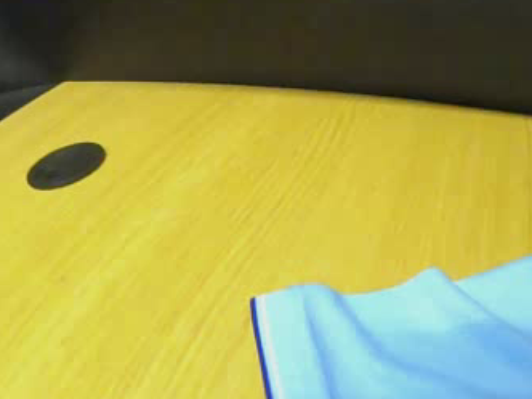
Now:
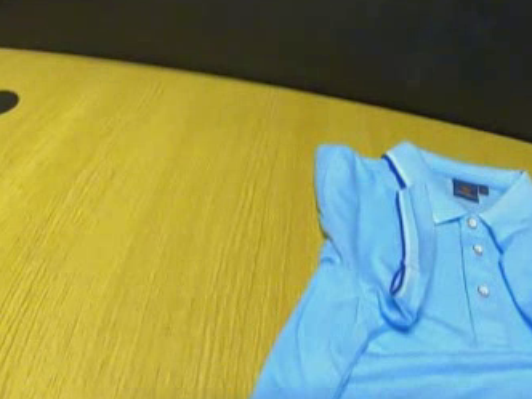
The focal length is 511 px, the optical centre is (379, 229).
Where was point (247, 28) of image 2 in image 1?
[486, 10]
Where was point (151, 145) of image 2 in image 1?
[337, 236]
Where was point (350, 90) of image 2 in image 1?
out of view
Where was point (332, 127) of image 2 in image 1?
out of view
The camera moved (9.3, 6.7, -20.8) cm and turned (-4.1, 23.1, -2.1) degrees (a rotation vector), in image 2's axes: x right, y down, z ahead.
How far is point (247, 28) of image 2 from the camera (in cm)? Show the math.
Same point in image 1: (486, 10)
Lens distortion: too large to triangulate
Estimated depth ~ 47.4 cm
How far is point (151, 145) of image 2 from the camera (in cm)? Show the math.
Same point in image 1: (337, 236)
Lens distortion: too large to triangulate
Estimated depth ~ 39.5 cm
